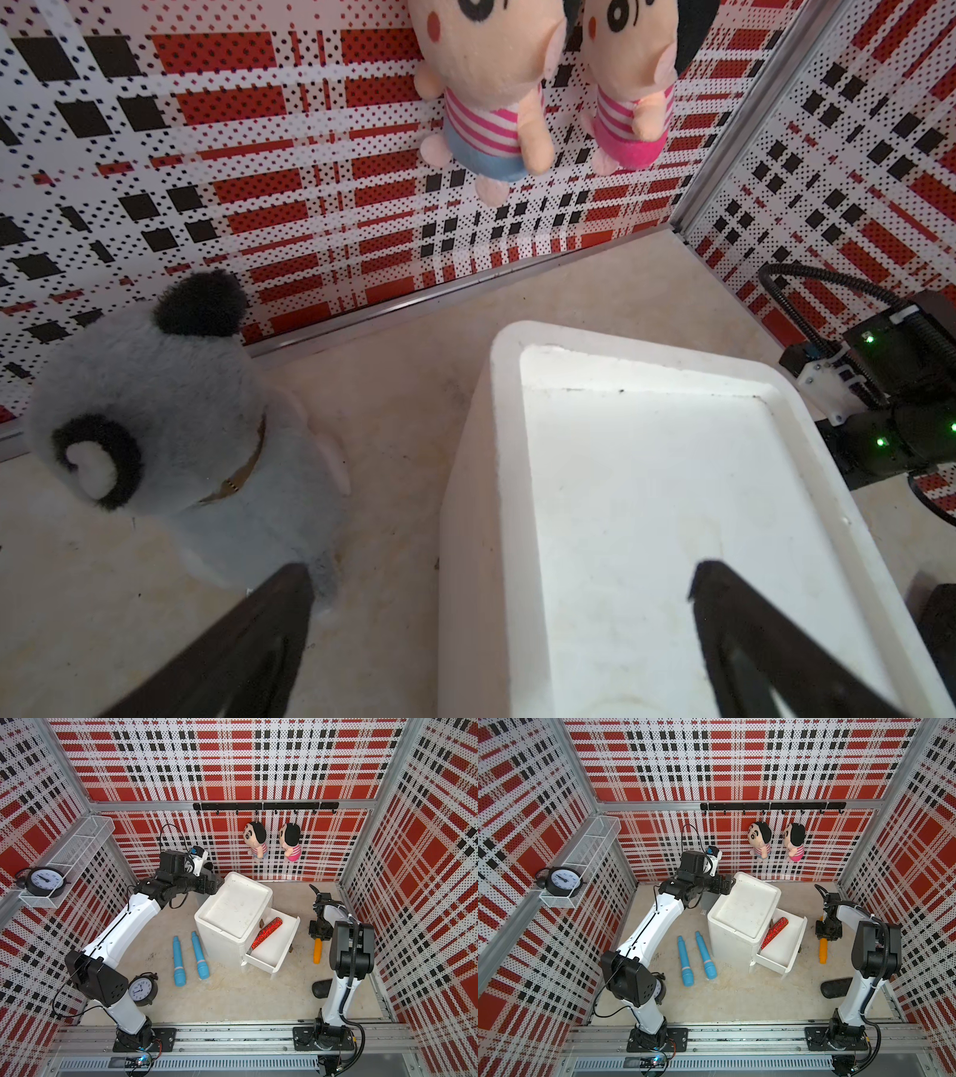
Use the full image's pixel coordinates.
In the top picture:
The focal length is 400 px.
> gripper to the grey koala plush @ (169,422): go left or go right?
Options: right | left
left
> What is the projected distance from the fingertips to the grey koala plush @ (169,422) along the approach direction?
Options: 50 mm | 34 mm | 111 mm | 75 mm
111 mm
